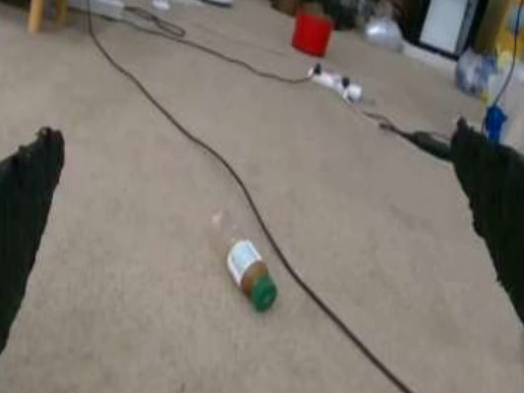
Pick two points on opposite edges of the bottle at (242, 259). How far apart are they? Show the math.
True size: about 16.5 cm
Edges: (216, 214), (270, 306)
Size in the image = sqrt((270 - 216)^2 + (306 - 214)^2) = 107 px
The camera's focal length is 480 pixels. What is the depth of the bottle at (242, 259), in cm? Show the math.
Depth = focal length * true size / size in the image = 480 * 16.5 / 107 = 74.0 cm
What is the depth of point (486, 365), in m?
0.749
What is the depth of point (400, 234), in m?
1.045
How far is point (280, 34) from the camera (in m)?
2.503
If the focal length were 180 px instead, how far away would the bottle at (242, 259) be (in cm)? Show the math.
Depth = focal length * true size / size in the image = 180 * 16.5 / 107 = 27.8 cm
